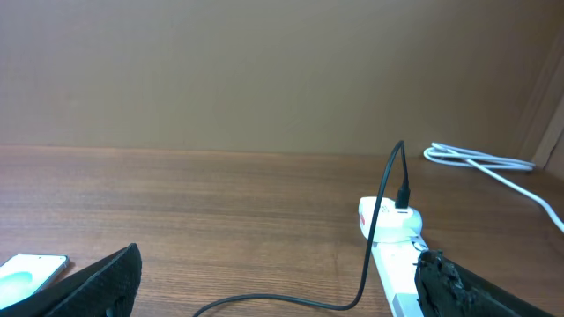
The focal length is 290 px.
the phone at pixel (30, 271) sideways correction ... left 278 mm
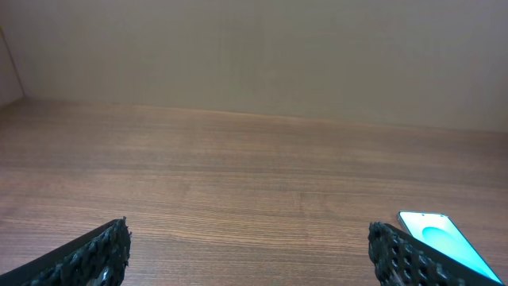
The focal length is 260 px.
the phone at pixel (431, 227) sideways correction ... right 232 mm
